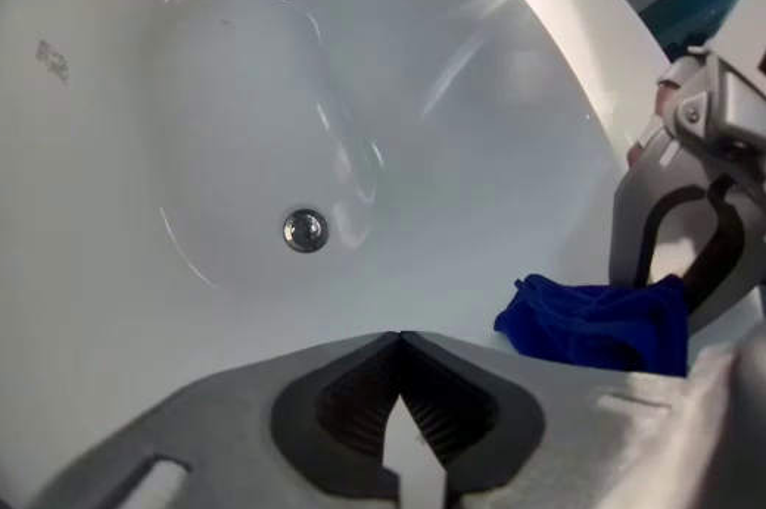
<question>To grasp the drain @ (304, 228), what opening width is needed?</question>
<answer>about 7.2 cm</answer>
